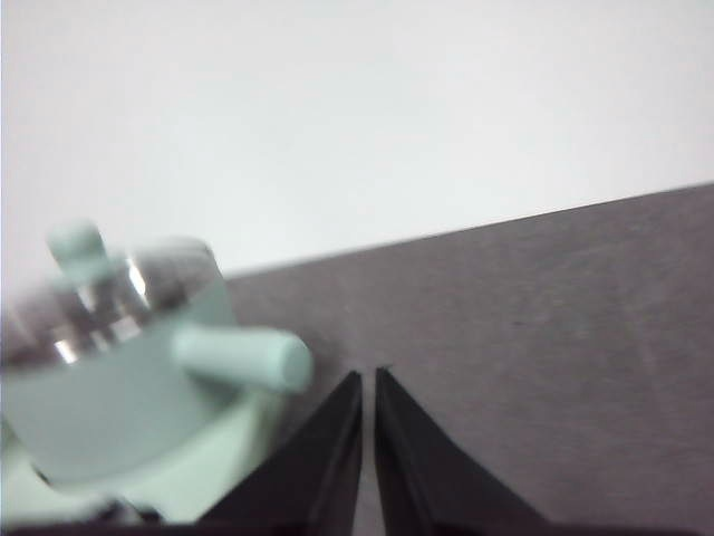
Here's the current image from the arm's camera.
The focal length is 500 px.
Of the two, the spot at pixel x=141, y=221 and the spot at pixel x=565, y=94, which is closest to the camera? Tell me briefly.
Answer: The spot at pixel x=565, y=94 is in front.
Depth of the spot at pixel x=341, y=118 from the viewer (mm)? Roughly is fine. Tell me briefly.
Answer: 687 mm.
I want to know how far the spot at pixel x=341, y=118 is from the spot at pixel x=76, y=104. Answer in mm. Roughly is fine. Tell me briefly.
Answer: Roughly 369 mm in a straight line.
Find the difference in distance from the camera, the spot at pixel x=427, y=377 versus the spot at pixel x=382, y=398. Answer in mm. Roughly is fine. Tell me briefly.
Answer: 314 mm more distance.
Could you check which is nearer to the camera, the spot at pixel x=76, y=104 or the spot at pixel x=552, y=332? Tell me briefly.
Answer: The spot at pixel x=552, y=332, by the look of it.
